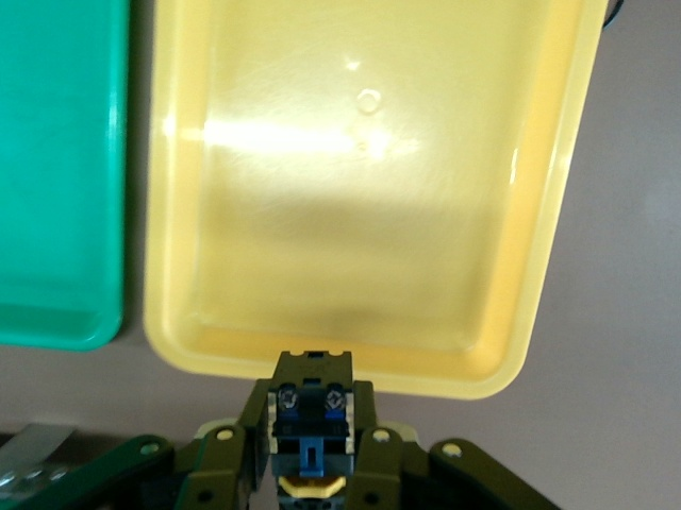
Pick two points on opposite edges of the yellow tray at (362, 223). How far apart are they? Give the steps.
Actual size ≈ 26.4 cm
Opposite edges: (149, 186), (560, 200)
Size in pixels = √((560 - 149)² + (200 - 186)²) = 411 px
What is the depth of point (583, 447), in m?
0.336
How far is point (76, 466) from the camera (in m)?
0.278
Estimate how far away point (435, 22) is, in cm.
26.9
